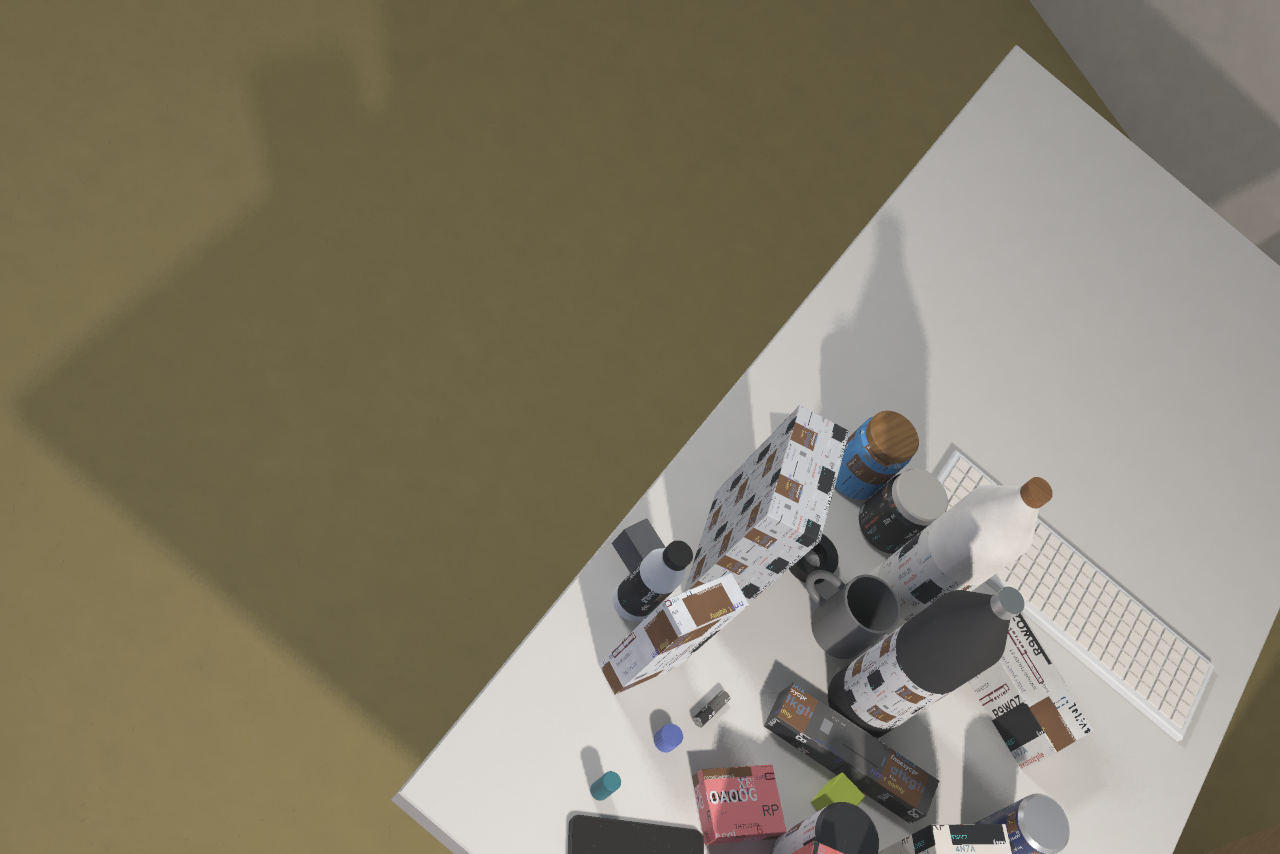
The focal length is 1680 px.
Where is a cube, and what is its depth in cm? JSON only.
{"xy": [837, 793], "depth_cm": 182.7}
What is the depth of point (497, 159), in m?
3.299
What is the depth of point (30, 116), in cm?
293.5
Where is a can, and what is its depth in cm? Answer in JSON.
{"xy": [1033, 825], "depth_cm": 180.1}
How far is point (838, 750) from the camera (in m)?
1.853
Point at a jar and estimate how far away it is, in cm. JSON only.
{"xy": [876, 454], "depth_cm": 199.5}
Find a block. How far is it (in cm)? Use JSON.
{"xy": [637, 543], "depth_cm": 187.5}
